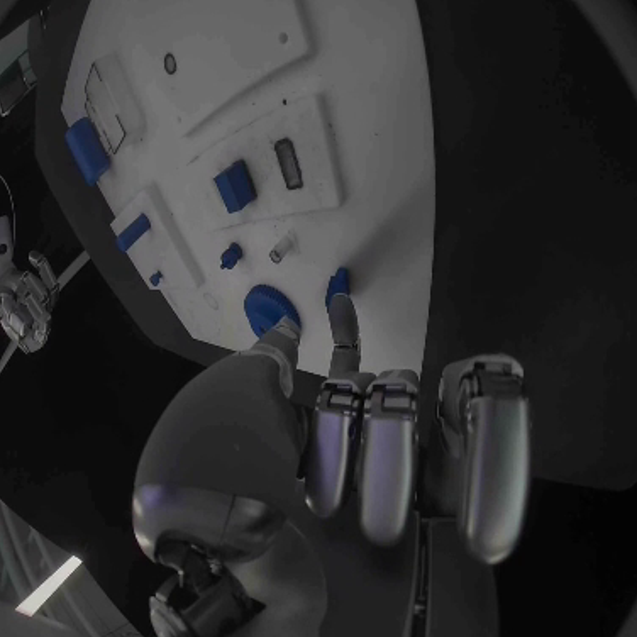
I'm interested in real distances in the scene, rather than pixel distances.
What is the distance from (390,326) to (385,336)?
12mm

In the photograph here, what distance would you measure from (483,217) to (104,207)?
0.475m

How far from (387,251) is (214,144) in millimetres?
132

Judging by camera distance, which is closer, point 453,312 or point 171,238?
point 453,312

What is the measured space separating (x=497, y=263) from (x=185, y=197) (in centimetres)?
24.4

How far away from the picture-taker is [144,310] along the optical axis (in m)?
0.486

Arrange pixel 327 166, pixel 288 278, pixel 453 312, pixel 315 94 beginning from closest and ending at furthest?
pixel 315 94 < pixel 327 166 < pixel 453 312 < pixel 288 278

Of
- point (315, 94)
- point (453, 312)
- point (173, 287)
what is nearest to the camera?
point (315, 94)

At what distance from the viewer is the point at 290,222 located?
159 millimetres

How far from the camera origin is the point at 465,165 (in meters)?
0.096

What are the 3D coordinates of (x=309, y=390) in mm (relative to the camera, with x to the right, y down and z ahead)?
(-13, 84, 333)

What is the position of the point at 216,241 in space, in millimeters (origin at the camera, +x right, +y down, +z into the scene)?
(-96, -61, 205)

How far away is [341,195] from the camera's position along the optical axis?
0.126m

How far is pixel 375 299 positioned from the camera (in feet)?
0.550

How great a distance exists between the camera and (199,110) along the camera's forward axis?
0.116m

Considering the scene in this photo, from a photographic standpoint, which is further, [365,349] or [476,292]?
[365,349]

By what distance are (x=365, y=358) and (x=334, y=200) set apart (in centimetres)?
12.6

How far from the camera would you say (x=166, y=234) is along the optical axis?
0.679 feet

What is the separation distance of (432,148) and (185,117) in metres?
0.151

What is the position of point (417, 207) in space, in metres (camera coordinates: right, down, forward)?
(0.054, -0.049, 0.116)

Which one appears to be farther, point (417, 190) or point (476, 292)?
point (476, 292)

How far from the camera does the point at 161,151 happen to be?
15.6 cm

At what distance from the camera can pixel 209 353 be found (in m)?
0.435
